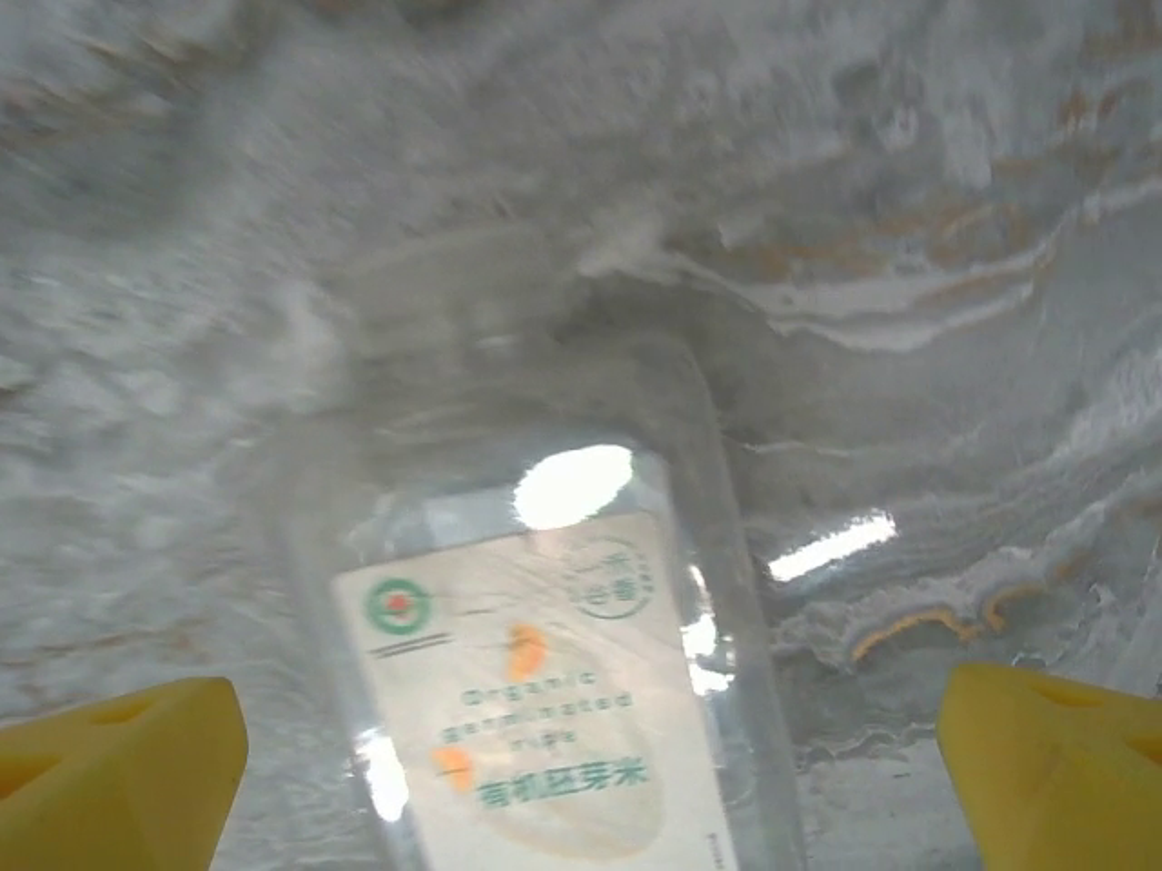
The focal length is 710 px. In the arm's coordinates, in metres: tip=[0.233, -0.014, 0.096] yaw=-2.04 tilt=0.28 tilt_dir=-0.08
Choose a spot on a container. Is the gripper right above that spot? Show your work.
Container: pixel (545, 690)
Spot straight below the gripper: (610, 597)
Gap right in the image: about -0.012 m
Gap up in the image: about -0.018 m
Image right, in the arm's axes = (cos(yaw), sin(yaw)) = (cos(-2.04), sin(-2.04)) = (-0.452, -0.892)
Image up, in the arm's axes = (-sin(yaw), cos(yaw)) = (0.892, -0.452)
Move = gap right * image right + gap up * image up = -0.012 * (-0.452, -0.892) + (-0.018) * (0.892, -0.452) = (-0.011, 0.019) m
New position = tip + move = (0.233, -0.014) + (-0.011, 0.019) = (0.222, 0.005) m
Distance to move = sqrt((-0.011)^2 + 0.019^2) = 0.022 m
Lined up (within 0.02 m)? 0.022 >= 0.02, so no
